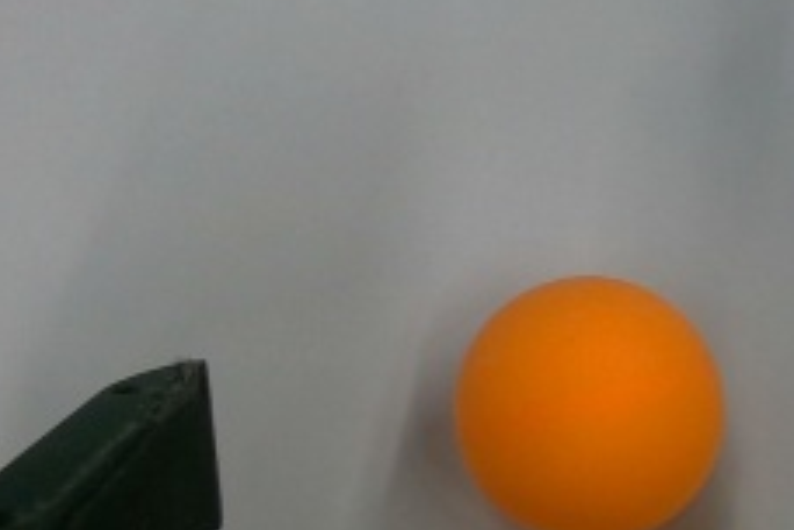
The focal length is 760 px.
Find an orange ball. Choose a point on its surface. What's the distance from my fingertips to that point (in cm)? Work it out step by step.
Where the fingertips would meet: at (541, 398), depth ≈ 11.4 cm
Orange ball: at (593, 381), depth ≈ 9.9 cm
Forward = object depth − fingertip depth = 9.9 − 11.4 = -1.5 cm
Right of the fingertips ≈ 0.6 cm
Down from the fingertips ≈ -0.3 cm
Total distance = √(forward² + right² + down²) = √((-1.5)² + 0.6² + (-0.3)²) = 1.6 cm
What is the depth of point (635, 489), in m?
0.10
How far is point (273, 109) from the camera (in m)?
0.16
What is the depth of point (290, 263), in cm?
15.1
